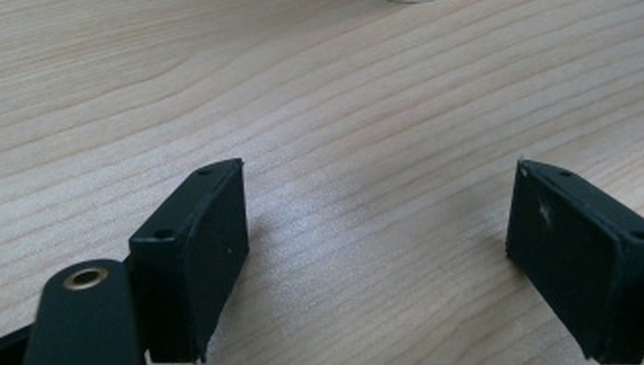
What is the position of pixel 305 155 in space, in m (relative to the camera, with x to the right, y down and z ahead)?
(-0.005, -0.009, 0.138)

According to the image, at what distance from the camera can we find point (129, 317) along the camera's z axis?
0.053m

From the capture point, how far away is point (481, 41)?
15.8cm

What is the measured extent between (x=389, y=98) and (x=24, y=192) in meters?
0.120

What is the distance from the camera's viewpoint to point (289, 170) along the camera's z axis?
0.136 meters

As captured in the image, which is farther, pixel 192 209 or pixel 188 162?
pixel 188 162

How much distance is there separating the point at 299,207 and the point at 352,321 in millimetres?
37

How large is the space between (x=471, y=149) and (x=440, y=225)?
0.030 m

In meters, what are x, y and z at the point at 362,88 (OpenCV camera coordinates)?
(0.014, -0.033, 0.149)

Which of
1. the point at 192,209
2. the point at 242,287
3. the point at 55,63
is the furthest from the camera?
the point at 55,63

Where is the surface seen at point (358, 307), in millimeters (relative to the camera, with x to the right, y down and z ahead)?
(10, 34, 116)

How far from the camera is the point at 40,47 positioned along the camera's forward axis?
16.0 cm

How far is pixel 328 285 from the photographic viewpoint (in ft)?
0.390

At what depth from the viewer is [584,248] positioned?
7.4cm

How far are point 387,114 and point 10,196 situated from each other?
4.76 inches

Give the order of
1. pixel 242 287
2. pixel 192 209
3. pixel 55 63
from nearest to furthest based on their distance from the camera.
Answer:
pixel 192 209 → pixel 242 287 → pixel 55 63

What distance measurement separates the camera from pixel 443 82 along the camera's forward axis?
150mm

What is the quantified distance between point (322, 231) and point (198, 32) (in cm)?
9.5

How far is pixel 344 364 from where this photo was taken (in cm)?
10.9

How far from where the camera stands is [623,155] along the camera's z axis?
134 millimetres

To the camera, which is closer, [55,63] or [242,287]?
[242,287]

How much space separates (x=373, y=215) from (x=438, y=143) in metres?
0.034

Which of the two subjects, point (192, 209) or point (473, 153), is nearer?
point (192, 209)
